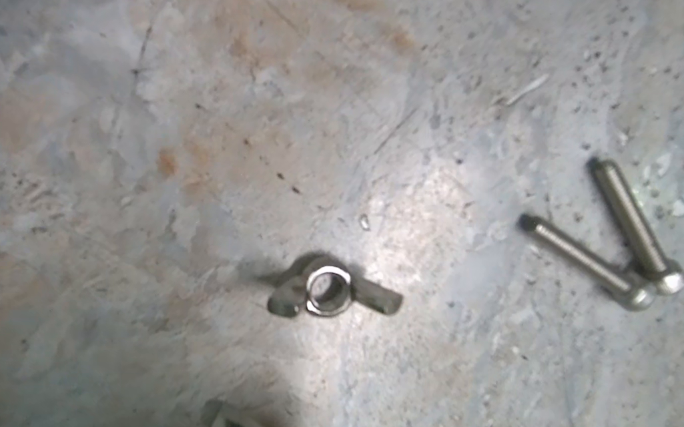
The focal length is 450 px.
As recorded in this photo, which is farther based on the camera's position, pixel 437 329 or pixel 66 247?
pixel 437 329

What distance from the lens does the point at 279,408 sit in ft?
0.359

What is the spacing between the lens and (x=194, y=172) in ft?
0.303

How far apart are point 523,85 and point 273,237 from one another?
66 millimetres

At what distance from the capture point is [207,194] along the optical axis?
9.4 cm

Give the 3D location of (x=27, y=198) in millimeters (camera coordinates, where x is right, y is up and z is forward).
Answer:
(-65, 3, 83)

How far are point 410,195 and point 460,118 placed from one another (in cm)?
2.0

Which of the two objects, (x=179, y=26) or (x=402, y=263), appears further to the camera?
(x=402, y=263)

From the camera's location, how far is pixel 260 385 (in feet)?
0.350

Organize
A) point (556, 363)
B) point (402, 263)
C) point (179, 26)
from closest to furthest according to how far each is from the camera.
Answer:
point (179, 26) → point (402, 263) → point (556, 363)

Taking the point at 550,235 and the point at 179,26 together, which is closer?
the point at 179,26

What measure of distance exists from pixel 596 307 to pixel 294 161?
0.091 m

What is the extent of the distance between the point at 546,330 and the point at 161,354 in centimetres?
9.9

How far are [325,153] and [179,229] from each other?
0.036 meters

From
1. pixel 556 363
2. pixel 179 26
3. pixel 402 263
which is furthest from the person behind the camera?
pixel 556 363

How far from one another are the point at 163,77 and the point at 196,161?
0.057ft

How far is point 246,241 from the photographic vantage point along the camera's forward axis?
0.099 metres

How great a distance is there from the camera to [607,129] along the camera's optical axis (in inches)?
4.80

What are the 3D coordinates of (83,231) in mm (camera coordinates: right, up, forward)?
(-55, -4, 87)

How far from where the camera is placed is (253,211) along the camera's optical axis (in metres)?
0.098

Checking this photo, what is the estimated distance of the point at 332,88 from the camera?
9.8cm

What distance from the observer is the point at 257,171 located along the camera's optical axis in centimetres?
9.7

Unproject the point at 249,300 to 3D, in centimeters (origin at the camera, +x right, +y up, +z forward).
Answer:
(-2.2, -1.9, 10.2)
